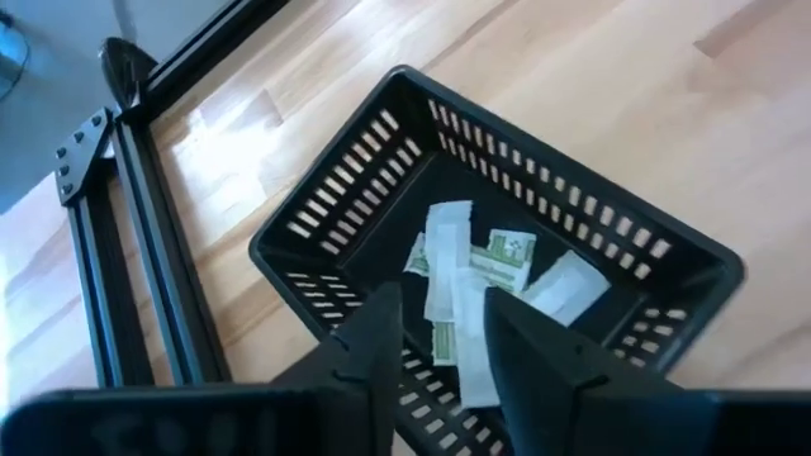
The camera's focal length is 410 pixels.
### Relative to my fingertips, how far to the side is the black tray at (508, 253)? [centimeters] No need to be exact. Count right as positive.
4

